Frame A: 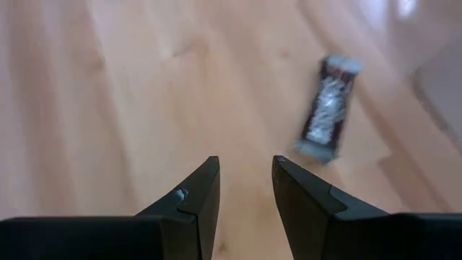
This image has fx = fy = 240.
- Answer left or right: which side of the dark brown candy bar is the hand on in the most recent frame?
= left
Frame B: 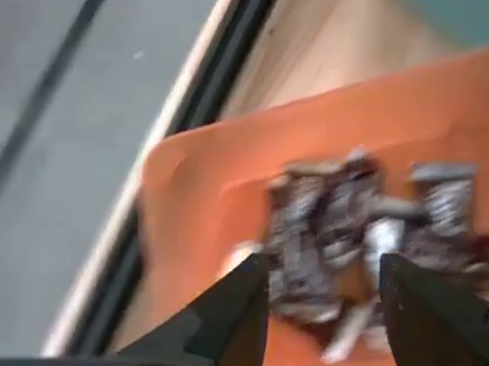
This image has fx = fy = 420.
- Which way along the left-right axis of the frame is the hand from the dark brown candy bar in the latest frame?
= left
